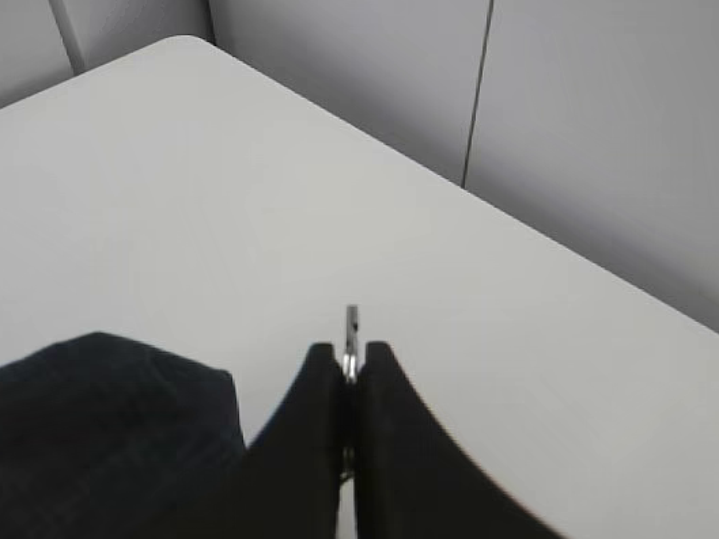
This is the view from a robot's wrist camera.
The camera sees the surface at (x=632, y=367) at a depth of 41.3 cm.
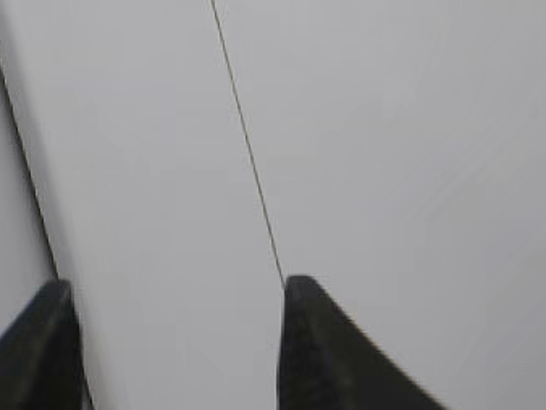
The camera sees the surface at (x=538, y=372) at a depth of 52.3 cm.
